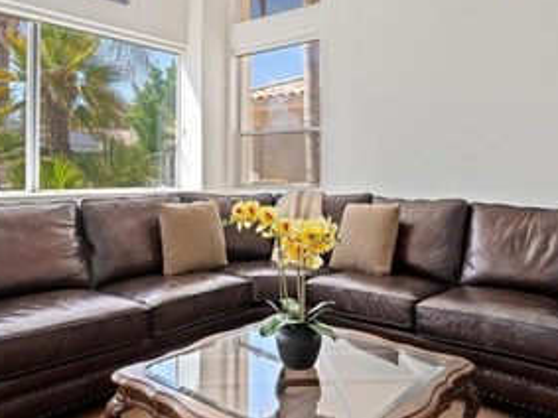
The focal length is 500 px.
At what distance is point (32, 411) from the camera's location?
210cm

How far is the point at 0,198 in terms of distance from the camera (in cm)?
356

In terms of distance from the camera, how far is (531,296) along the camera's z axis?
2624mm

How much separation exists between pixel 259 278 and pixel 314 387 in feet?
4.62

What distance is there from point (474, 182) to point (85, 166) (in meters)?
3.05

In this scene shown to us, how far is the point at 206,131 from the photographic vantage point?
4899 millimetres

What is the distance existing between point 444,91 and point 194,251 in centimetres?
213

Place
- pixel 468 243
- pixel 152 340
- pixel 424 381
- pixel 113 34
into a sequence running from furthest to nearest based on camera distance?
pixel 113 34, pixel 468 243, pixel 152 340, pixel 424 381

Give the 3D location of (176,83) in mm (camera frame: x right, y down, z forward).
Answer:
(-1034, -1273, 4915)

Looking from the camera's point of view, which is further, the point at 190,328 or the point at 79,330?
the point at 190,328

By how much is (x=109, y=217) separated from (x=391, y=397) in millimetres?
2082

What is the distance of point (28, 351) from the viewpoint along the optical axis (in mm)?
2058

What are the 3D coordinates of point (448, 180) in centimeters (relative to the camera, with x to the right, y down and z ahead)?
(123, -22, 365)

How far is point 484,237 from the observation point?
298cm

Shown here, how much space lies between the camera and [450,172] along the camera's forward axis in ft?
11.9

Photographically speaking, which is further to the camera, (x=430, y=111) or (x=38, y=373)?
(x=430, y=111)

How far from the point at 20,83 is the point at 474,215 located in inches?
132

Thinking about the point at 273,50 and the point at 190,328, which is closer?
the point at 190,328

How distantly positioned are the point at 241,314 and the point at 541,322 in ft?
5.20

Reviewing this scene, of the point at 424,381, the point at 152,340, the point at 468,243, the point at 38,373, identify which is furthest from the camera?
the point at 468,243

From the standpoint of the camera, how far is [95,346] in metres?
2.29

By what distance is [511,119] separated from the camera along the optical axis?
334cm

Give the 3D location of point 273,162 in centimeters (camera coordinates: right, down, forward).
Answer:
(-6, -47, 484)
